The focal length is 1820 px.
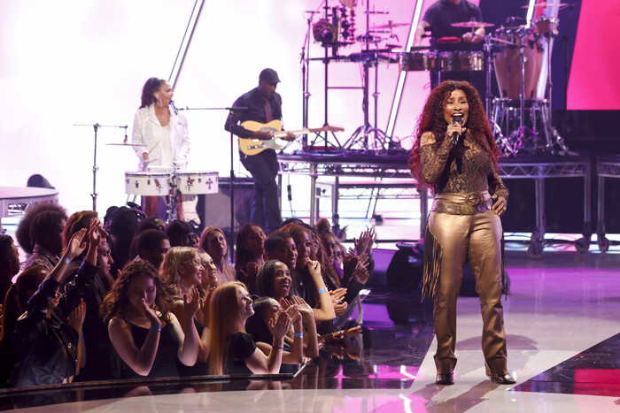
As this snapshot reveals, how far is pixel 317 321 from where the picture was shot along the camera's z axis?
9836 millimetres

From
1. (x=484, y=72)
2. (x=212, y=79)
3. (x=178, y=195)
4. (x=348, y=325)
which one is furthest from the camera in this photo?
(x=212, y=79)

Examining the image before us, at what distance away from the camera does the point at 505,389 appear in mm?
7984

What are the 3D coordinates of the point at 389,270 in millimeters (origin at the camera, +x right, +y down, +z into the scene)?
(621, 499, 14219)

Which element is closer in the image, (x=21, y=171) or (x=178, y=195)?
(x=178, y=195)

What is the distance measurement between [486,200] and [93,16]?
16.9m

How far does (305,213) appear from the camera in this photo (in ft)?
83.9

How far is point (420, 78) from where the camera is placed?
2566cm

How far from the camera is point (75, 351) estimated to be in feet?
25.5

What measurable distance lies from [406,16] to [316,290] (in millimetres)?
15996

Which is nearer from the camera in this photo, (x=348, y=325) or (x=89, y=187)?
(x=348, y=325)

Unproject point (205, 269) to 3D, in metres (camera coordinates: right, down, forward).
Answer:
(-0.51, 0.31, 8.85)

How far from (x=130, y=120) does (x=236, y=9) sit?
2.19 meters

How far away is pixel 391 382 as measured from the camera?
847 cm

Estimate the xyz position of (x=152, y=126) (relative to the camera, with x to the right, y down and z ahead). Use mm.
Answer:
(-1503, -771, 17359)

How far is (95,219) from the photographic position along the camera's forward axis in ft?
26.5

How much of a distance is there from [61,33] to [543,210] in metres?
8.60

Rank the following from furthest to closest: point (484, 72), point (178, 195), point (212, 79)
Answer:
point (212, 79) > point (484, 72) > point (178, 195)

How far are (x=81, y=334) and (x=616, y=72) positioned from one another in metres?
14.2

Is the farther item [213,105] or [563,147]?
[213,105]

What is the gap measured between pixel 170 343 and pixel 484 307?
1.40m

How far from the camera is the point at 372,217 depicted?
25.4m

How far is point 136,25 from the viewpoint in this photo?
2481 cm
